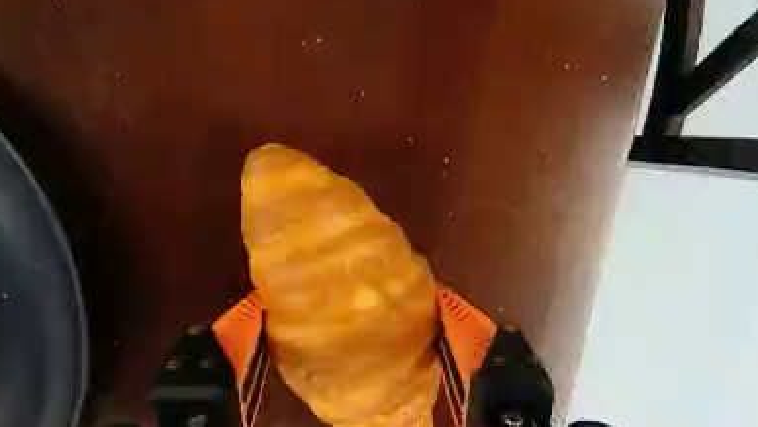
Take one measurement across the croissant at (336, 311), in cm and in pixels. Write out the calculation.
Physical span: about 6.1 cm
Edges: (269, 331), (433, 283)
Apparent span = sqrt((433 - 269)^2 + (331 - 283)^2) = 171 px
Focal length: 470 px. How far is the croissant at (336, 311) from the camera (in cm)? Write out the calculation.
Depth = focal length * physical span / apparent span = 470 * 6.1 / 171 = 16.8 cm
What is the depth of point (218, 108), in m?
0.196
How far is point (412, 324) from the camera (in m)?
0.163
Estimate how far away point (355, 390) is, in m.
0.164
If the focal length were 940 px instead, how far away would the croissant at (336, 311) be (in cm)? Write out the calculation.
Depth = focal length * physical span / apparent span = 940 * 6.1 / 171 = 33.5 cm
